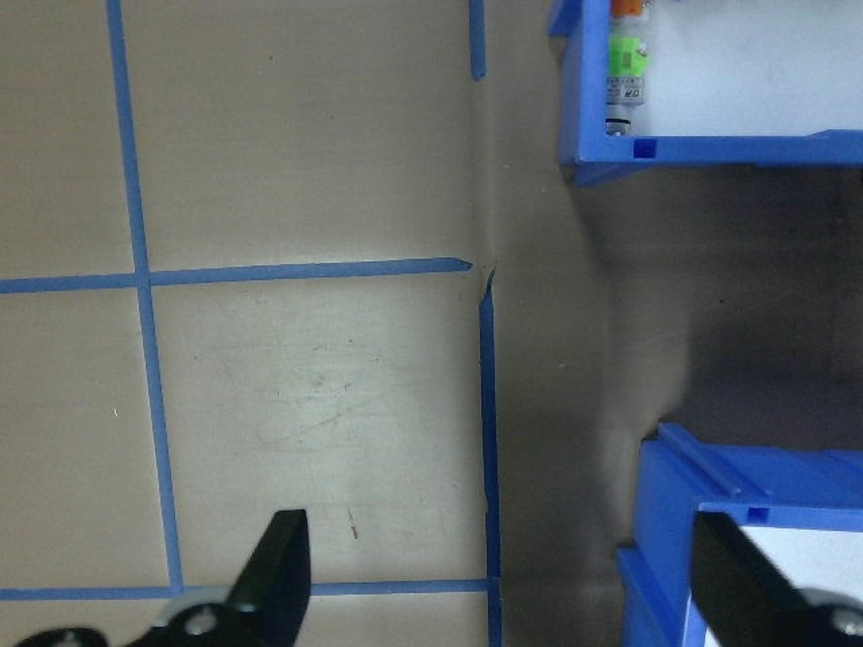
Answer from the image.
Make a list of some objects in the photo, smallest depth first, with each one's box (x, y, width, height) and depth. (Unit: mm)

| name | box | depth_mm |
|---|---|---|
| blue plastic bin | [549, 0, 314, 186] | 304 |
| blue plastic bin | [618, 425, 245, 222] | 369 |
| small vial | [605, 0, 44, 136] | 382 |

